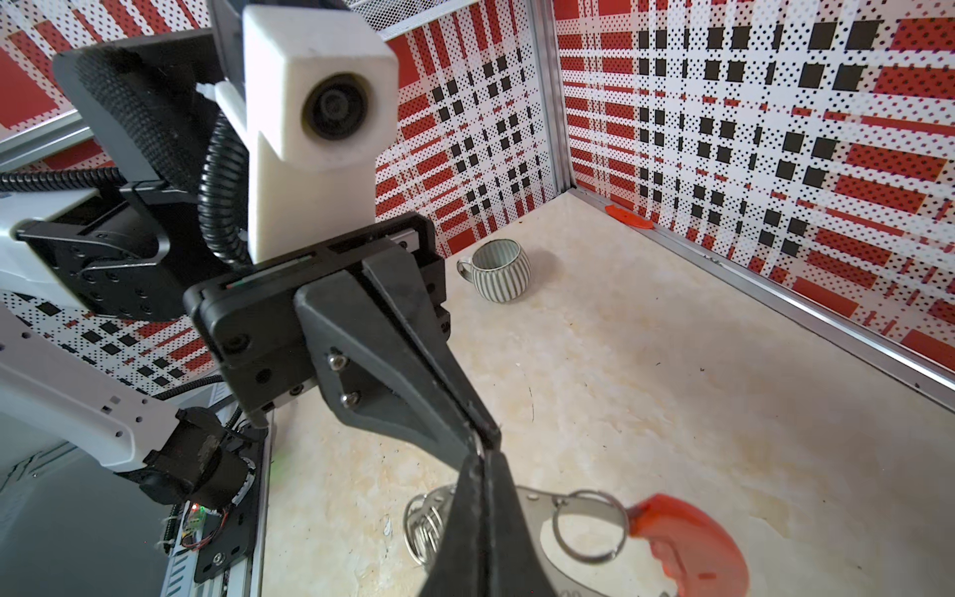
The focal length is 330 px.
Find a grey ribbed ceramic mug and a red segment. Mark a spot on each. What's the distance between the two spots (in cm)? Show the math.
Grey ribbed ceramic mug: at (502, 278), depth: about 53.9 cm
Red segment: at (843, 305), depth: about 42.5 cm
Gap across the image: about 43.1 cm
Depth gap = 53.9 - 42.5 = 11.4 cm
Distance = sqrt(gap across the image^2 + depth gap^2) = sqrt(43.1^2 + 11.4^2) = 44.6 cm
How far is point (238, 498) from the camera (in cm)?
45.4
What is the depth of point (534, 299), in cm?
56.9
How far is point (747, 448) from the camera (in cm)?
34.1
